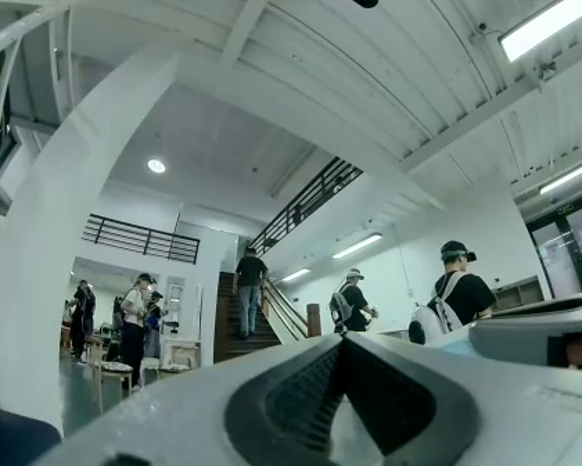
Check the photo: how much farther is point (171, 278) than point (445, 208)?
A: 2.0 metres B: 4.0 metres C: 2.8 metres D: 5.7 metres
C
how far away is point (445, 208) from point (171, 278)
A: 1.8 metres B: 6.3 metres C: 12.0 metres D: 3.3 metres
B
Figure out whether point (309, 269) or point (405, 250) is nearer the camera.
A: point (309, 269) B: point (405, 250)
B
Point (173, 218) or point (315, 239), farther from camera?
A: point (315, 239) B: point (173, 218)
B
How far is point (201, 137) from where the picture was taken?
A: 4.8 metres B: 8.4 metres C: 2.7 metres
A
